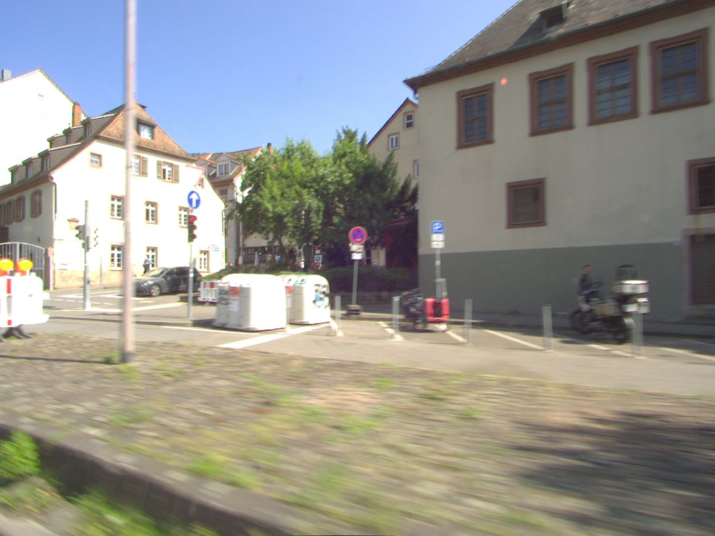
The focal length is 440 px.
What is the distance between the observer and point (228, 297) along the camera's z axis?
490 inches

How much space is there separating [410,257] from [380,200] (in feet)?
11.3

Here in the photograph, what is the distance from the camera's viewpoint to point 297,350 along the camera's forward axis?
910 centimetres

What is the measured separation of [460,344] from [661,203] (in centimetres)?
934

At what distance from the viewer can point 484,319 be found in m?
15.7

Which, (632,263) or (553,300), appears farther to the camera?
(553,300)

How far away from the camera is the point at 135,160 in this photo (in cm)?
532

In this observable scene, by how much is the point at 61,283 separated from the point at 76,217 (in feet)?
13.1

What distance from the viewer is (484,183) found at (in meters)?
17.9

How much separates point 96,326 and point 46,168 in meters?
22.9

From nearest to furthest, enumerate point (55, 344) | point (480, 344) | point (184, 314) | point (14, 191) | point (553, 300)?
point (55, 344)
point (480, 344)
point (184, 314)
point (553, 300)
point (14, 191)

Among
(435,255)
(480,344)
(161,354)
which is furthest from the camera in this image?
(435,255)

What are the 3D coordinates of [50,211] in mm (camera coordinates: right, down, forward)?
(-18856, -3347, 26257)

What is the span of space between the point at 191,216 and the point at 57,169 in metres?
9.47

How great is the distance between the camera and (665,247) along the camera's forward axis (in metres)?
14.7

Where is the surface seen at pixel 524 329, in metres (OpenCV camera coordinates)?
(5.17, 1.83, 13.81)

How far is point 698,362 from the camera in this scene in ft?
29.0

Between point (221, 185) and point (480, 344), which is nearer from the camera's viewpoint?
point (480, 344)

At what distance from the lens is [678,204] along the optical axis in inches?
572

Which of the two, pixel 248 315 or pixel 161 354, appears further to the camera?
pixel 248 315

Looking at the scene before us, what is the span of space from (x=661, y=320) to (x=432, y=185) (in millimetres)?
9418

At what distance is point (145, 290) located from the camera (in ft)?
70.2

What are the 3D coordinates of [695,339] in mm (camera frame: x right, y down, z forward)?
(8969, 1836, 12008)
